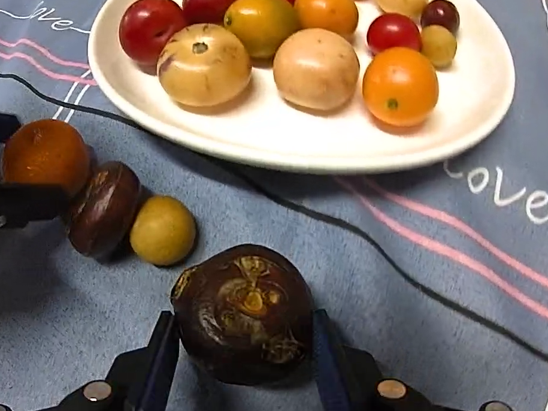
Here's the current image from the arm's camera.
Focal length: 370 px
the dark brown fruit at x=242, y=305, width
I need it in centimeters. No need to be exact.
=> 4 centimeters
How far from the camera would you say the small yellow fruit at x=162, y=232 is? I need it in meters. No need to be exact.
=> Estimated at 0.14 meters.
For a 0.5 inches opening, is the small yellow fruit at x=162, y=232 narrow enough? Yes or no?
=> No.
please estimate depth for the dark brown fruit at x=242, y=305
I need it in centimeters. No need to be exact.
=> Around 11 centimeters.
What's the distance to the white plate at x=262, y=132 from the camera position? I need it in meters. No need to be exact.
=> 0.17 meters or so.
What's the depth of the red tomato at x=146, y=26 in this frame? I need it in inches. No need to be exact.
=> Roughly 7 inches.
